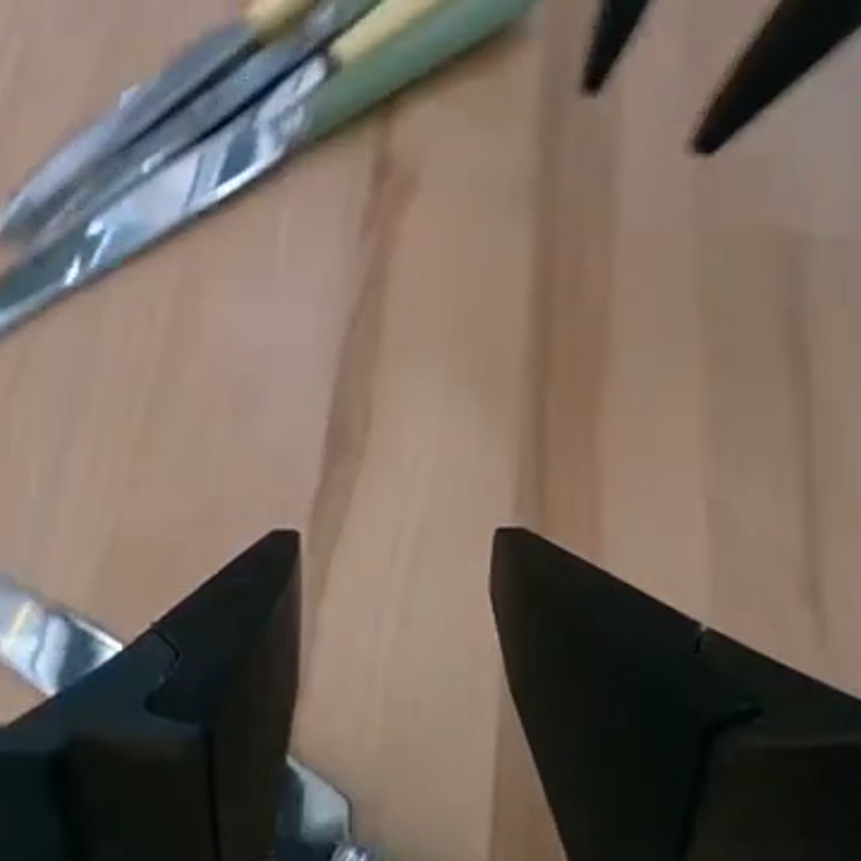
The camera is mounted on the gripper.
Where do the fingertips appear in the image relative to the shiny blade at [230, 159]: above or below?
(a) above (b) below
(b)
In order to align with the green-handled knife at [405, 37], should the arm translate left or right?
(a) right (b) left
(a)
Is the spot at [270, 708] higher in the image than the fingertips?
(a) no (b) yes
(a)
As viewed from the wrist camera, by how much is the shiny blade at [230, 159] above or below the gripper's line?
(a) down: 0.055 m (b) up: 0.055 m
(b)
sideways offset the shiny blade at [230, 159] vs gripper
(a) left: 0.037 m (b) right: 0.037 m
(a)
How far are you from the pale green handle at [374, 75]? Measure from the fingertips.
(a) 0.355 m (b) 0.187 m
(b)
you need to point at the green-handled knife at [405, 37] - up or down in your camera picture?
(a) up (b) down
(a)
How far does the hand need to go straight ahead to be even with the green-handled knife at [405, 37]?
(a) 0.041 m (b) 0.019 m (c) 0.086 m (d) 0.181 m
(d)
